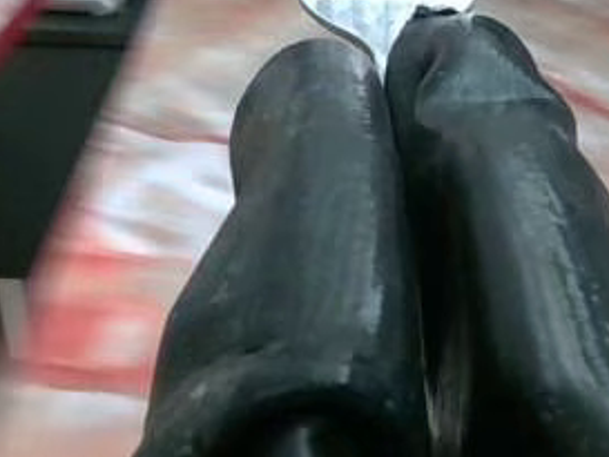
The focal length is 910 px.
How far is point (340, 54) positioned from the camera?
0.285 feet

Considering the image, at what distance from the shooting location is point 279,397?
6.9 cm

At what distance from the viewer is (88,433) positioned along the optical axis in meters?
0.26

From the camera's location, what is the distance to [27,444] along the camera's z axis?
0.25m

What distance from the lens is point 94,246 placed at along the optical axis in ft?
1.09

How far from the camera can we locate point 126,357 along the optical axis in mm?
282

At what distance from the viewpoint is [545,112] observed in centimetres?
7.7

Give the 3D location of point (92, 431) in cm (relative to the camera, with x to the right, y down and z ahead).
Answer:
(-5.9, 5.6, 25.6)

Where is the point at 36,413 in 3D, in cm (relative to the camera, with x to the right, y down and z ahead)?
(-7.6, 5.2, 26.1)

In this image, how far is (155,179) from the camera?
37.7 cm

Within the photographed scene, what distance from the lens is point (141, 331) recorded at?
0.29 m
